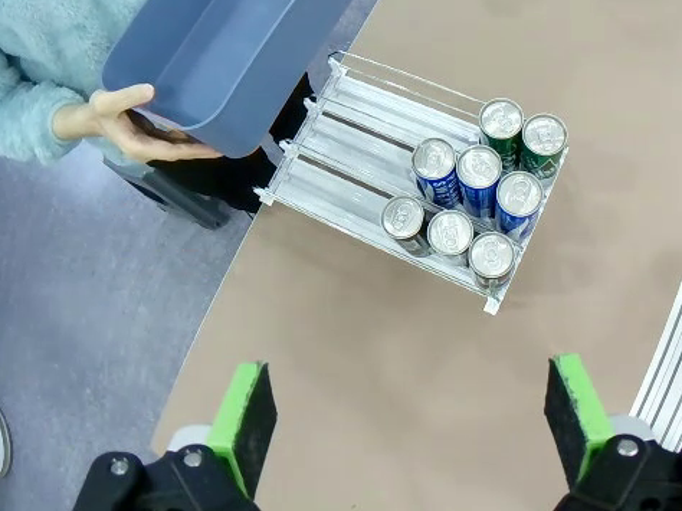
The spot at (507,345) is 0.0 cm above the tabletop.
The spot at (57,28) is 33.8 cm above the tabletop.
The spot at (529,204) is 14.2 cm above the tabletop.
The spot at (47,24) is 35.3 cm above the tabletop.
